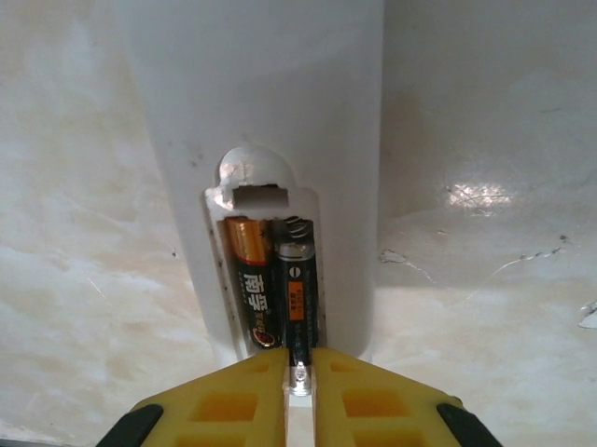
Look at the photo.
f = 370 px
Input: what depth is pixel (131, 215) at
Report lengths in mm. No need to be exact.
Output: Approximately 110 mm.
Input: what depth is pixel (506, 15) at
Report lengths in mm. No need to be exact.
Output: Approximately 71 mm.
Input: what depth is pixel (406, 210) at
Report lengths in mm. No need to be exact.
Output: Approximately 95 mm.
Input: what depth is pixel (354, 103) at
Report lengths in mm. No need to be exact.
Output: Approximately 66 mm.
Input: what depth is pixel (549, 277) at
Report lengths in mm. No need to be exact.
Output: Approximately 99 mm.
